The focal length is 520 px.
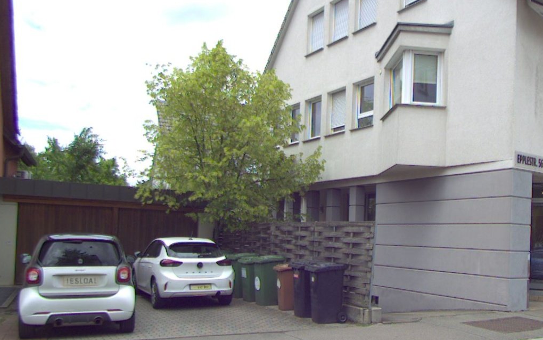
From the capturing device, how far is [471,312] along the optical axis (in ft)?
32.0

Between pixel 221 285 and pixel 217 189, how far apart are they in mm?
3182

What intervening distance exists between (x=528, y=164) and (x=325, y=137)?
677 cm

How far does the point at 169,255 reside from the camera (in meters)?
11.0

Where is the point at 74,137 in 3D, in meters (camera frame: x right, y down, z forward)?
(-7.47, -1.14, 20.93)

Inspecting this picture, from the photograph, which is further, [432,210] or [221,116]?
[221,116]

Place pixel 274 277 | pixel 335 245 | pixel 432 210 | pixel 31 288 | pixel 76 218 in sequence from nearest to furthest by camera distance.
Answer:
1. pixel 31 288
2. pixel 335 245
3. pixel 274 277
4. pixel 432 210
5. pixel 76 218

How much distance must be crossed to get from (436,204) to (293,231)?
3.58 metres

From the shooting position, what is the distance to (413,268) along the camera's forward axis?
42.2 ft

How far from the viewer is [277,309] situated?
33.6 feet

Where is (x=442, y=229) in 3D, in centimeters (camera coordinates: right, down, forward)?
(409, 135, 1213)

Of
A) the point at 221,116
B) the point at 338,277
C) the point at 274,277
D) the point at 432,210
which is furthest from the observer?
the point at 221,116

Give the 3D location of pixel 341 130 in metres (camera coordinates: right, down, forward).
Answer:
(2.12, -1.12, 15.81)

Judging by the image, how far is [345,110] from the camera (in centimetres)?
1570

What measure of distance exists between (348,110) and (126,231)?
289 inches

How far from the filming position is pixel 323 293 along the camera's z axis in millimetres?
9235

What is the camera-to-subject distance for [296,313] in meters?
9.79

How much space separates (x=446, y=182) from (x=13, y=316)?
369 inches

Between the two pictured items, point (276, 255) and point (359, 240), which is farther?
point (276, 255)

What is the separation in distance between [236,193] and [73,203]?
4673 mm

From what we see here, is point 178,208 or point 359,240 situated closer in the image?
point 359,240

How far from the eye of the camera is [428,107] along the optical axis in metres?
12.4

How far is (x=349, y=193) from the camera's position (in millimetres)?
15652
